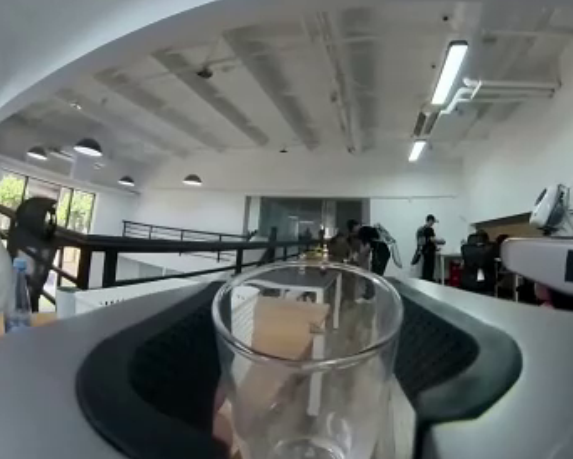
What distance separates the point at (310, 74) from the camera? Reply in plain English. About 342 centimeters from the camera.
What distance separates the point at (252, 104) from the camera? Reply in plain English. About 474 centimeters from the camera.
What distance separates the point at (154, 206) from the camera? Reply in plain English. About 746 centimeters from the camera.
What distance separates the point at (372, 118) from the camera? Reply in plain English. About 446 centimeters from the camera.
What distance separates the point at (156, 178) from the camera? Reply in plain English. About 743 centimeters from the camera.
